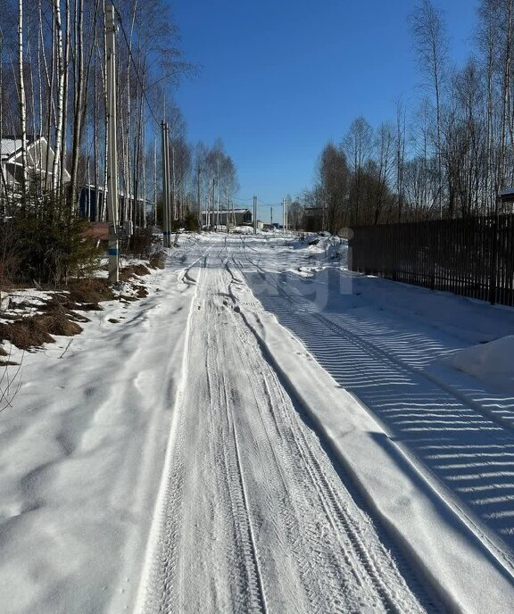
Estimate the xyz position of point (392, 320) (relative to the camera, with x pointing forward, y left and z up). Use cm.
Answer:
(1094, -273, -28)

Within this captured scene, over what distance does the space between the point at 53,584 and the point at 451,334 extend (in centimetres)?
800

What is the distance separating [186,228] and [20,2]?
43264 millimetres

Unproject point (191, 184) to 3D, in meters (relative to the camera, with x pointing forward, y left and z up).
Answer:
(73.62, 8.90, 16.65)

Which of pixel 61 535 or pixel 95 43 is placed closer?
pixel 61 535

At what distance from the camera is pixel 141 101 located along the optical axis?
2792 cm

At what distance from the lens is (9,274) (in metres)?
10.5

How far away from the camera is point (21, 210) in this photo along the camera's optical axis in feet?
36.5

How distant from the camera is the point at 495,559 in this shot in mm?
2857

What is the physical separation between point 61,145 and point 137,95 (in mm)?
15704

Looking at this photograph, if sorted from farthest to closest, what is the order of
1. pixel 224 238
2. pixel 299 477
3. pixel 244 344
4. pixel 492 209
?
pixel 224 238 → pixel 492 209 → pixel 244 344 → pixel 299 477

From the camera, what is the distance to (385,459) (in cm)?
404

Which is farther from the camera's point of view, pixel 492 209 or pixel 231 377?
pixel 492 209

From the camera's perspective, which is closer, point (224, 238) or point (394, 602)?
point (394, 602)

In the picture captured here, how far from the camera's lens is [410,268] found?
1491cm

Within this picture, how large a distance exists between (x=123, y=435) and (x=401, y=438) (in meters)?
2.27

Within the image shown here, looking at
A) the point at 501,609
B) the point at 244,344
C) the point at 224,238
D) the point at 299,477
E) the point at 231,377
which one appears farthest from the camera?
the point at 224,238

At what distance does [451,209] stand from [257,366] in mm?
15367

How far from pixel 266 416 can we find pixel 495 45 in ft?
64.3

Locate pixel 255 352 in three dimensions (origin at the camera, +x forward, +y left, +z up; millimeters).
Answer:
(7672, 19, -637)

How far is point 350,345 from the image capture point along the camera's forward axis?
27.6 ft

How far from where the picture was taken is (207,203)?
232ft

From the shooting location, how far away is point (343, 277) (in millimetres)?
18359
